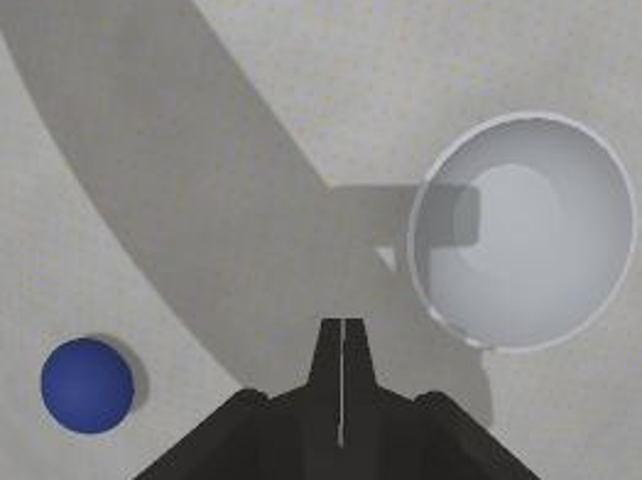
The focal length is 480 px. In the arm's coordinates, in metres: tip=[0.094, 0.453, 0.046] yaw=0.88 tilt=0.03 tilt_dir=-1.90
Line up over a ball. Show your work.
Ball: at (86, 385)
Going straight down, the gripper lands at: (349, 259)
Error right in the image ≈ -0.134 m
Error up in the image ≈ -0.059 m
Image right, in the arm's axes = (cos(yaw), sin(yaw)) = (cos(0.88), sin(0.88)) = (0.637, 0.771)
Image up, in the arm's axes = (-sin(yaw), cos(yaw)) = (-0.771, 0.637)
Move = error right · image right + error up · image up = -0.134 · (0.637, 0.771) + (-0.059) · (-0.771, 0.637) = (-0.040, -0.141) m
New position = tip + move = (0.094, 0.453) + (-0.040, -0.141) = (0.054, 0.312) m
Distance to move = √((-0.040)² + (-0.141)²) = 0.147 m
Lined up before moving (within 0.02 m)? 0.147 ≥ 0.02, so no
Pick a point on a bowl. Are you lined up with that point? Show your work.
Bowl: at (523, 231)
Going straight down, the gripper lands at: (349, 259)
Error right in the image ≈ 0.089 m
Error up in the image ≈ 0.018 m
Image right, in the arm's axes = (cos(yaw), sin(yaw)) = (cos(0.88), sin(0.88)) = (0.637, 0.771)
Image up, in the arm's axes = (-sin(yaw), cos(yaw)) = (-0.771, 0.637)
Move = error right · image right + error up · image up = 0.089 · (0.637, 0.771) + 0.018 · (-0.771, 0.637) = (0.043, 0.080) m
New position = tip + move = (0.094, 0.453) + (0.043, 0.080) = (0.137, 0.533) m
Distance to move = √(0.043² + 0.080²) = 0.091 m
Lined up (within 0.02 m)? 0.091 ≥ 0.02, so no
